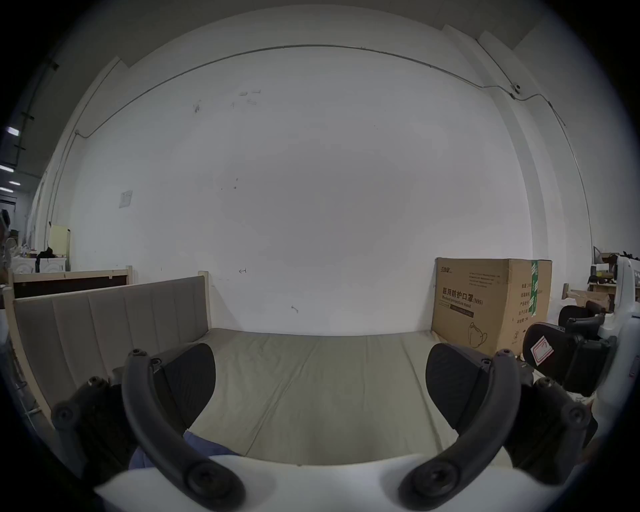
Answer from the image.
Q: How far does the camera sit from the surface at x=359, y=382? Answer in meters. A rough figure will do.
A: about 0.62 meters
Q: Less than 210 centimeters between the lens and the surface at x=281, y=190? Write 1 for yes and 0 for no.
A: 1
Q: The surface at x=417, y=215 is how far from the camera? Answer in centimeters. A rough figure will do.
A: about 114 centimeters
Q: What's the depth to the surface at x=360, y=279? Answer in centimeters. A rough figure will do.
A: about 114 centimeters
